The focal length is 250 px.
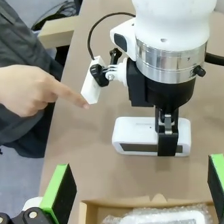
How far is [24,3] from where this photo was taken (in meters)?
2.452

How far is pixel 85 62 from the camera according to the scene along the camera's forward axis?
0.605 metres

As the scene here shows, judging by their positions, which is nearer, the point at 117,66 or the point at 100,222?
the point at 117,66

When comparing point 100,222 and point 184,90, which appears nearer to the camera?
point 184,90

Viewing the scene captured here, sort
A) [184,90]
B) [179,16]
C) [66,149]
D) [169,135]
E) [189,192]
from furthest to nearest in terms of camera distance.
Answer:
[66,149] → [189,192] → [169,135] → [184,90] → [179,16]

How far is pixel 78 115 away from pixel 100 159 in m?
0.114

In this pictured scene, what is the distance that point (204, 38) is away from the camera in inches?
9.48

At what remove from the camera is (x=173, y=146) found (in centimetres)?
34.1

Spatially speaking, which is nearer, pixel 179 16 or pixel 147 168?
pixel 179 16

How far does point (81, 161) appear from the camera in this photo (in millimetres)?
491

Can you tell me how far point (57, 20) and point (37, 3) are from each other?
834 mm

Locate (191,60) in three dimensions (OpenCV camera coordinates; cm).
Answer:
(8.6, -5.6, 25.4)

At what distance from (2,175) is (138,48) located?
1.654 m

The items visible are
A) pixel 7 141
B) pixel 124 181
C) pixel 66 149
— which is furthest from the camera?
pixel 7 141

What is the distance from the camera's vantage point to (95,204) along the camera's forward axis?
0.394 meters

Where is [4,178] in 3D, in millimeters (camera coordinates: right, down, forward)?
(-766, 471, 1597)

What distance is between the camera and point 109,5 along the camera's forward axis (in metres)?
0.686

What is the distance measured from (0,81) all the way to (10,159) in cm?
144.9

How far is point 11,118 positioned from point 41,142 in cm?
21.4

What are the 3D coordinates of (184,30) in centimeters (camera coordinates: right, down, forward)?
(7.0, -8.0, 22.6)

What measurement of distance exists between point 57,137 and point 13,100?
0.563ft

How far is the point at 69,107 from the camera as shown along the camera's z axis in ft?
1.824

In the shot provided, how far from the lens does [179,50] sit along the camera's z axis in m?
0.243
